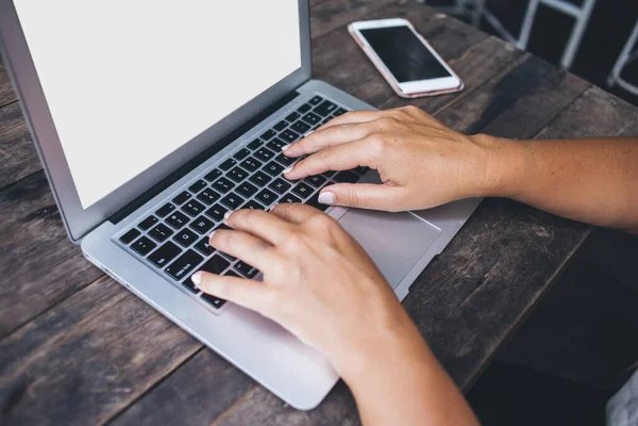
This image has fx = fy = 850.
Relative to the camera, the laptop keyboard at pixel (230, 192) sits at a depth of 72.5 centimetres.
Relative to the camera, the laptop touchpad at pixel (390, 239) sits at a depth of 71.9 centimetres.
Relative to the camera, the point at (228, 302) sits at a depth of 65.0 centimetres.
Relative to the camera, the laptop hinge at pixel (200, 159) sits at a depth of 75.0 centimetres.
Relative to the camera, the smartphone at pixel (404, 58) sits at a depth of 90.7 centimetres.
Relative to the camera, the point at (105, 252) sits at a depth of 67.3 centimetres.
